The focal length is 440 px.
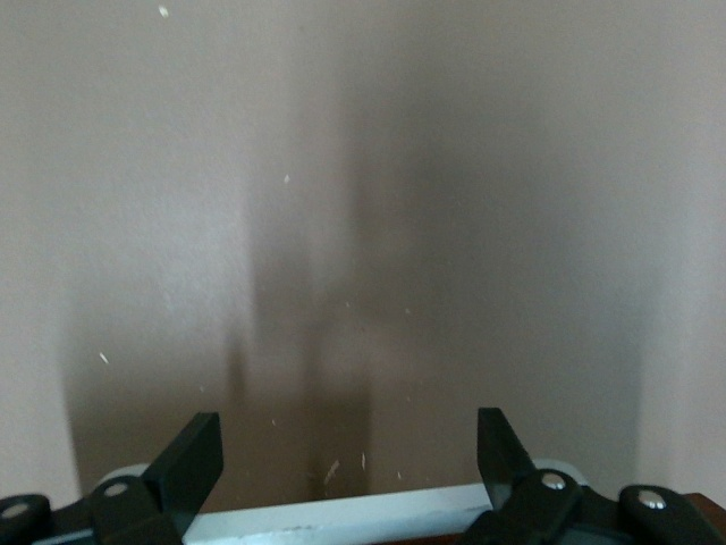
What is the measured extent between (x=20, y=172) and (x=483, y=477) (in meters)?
0.265

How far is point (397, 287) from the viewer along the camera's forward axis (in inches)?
10.37

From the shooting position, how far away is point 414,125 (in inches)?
9.85

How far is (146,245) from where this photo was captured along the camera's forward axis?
242 millimetres

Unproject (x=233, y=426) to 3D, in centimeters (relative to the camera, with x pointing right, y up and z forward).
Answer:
(-8.0, -9.0, 26.4)

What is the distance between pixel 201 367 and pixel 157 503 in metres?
0.151

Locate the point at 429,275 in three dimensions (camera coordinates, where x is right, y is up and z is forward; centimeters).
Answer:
(3.8, 0.1, 26.5)

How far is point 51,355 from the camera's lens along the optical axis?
0.245 meters

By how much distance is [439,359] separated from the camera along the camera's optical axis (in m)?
0.274

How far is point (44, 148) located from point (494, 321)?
0.885ft

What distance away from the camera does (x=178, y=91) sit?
232 millimetres

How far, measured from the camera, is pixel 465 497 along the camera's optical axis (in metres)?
0.130

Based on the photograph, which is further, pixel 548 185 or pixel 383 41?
pixel 548 185

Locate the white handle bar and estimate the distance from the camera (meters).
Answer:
[340,517], 0.127 meters

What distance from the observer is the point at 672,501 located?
96 mm

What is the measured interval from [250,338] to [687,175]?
0.290m

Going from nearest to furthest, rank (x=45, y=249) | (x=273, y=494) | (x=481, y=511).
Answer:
1. (x=481, y=511)
2. (x=45, y=249)
3. (x=273, y=494)

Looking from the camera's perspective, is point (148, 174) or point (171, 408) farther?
point (171, 408)
